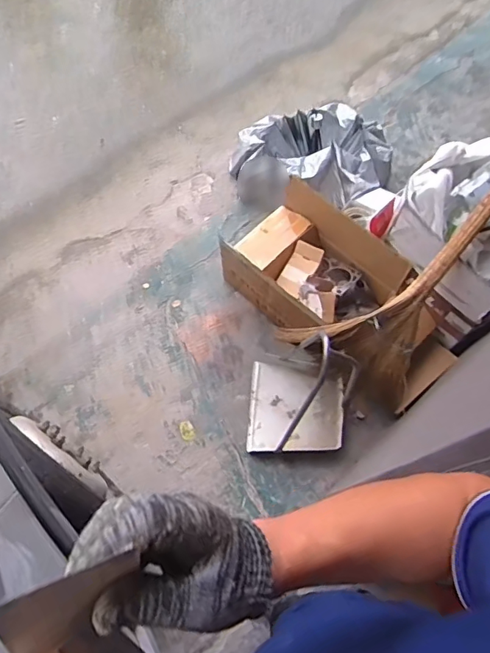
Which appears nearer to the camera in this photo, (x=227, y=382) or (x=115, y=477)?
(x=115, y=477)

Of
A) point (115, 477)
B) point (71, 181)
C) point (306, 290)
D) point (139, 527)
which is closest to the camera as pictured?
point (139, 527)

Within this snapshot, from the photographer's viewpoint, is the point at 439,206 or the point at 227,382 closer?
the point at 439,206

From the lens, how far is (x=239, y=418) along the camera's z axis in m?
1.649

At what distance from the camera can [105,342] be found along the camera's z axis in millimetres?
1784

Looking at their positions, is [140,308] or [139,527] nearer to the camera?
[139,527]

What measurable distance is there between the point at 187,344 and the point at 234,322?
0.678 ft

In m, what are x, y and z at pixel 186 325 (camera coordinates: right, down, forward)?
(-0.218, -0.003, 1.831)

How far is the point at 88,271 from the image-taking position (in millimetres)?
1963

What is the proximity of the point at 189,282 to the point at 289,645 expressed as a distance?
1.535m

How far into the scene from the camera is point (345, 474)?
146.7 centimetres

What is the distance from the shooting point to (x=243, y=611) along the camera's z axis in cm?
29.9

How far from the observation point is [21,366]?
1714 mm

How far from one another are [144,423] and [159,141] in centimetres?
153.1

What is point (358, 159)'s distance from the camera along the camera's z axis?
2.071 m

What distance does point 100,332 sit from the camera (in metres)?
1.805

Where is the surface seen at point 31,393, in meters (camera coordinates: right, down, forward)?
(-0.721, 0.226, 1.655)

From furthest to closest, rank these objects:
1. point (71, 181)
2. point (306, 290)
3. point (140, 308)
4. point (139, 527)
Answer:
point (71, 181) → point (140, 308) → point (306, 290) → point (139, 527)

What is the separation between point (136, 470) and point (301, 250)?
955mm

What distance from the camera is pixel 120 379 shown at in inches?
67.27

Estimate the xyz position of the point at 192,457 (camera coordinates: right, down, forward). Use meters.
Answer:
(-0.167, 0.418, 1.563)

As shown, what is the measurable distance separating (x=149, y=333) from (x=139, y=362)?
0.121 meters

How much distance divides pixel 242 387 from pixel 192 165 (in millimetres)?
1219
